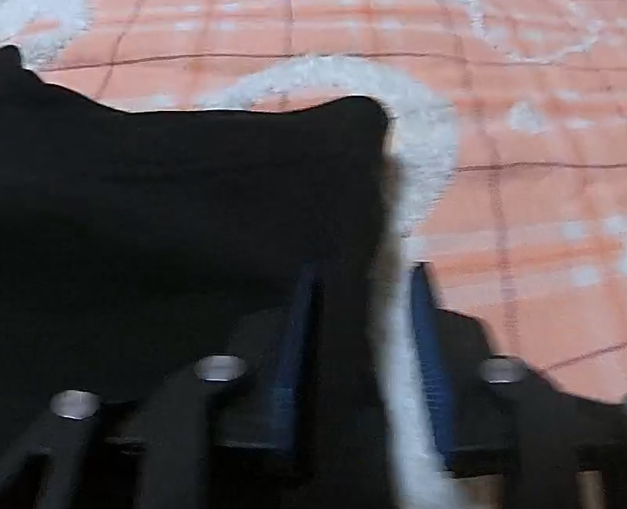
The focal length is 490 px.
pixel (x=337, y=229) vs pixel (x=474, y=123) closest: pixel (x=337, y=229)
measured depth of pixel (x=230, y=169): 6 inches
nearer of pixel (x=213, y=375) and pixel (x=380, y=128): pixel (x=213, y=375)
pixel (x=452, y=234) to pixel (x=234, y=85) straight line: 4 inches
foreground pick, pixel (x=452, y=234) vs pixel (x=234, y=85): pixel (x=452, y=234)
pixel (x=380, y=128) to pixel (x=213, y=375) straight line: 4 inches
